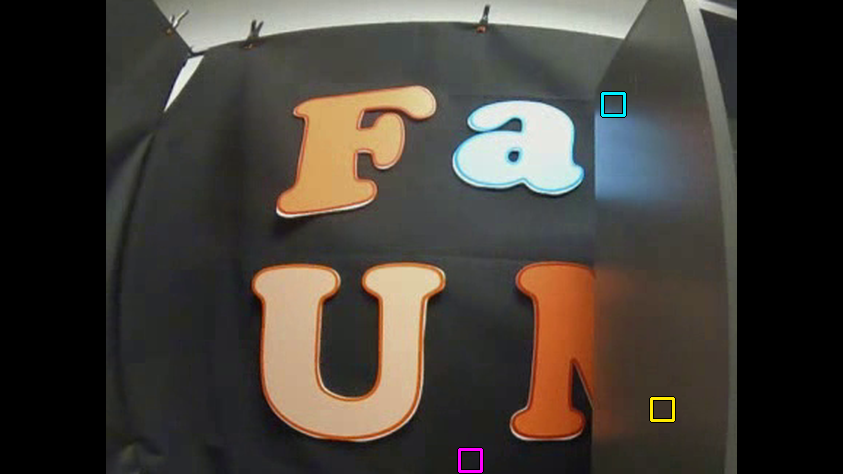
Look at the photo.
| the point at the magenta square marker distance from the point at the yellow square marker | 37.8 cm. |
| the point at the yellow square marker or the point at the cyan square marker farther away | The point at the cyan square marker. |
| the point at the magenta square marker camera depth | 59.8 cm. |
